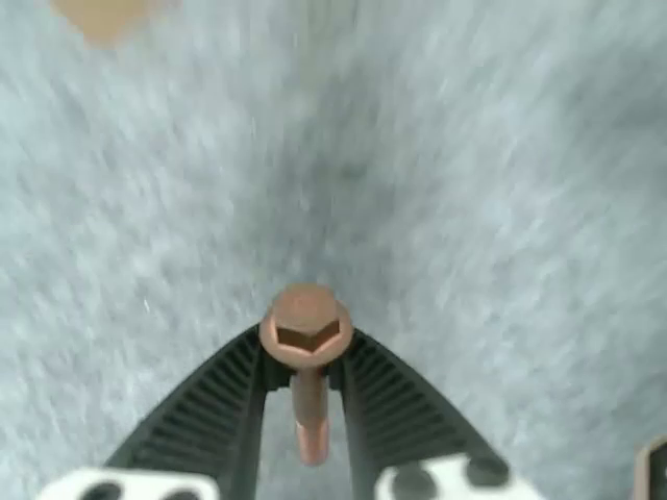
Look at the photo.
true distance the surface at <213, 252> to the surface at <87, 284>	5.3 cm
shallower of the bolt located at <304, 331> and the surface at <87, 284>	the bolt located at <304, 331>
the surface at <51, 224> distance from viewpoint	19.6 cm
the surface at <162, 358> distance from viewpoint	19.6 cm
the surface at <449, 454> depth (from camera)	7.9 cm
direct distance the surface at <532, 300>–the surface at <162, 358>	16.0 cm
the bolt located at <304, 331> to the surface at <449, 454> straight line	3.5 cm
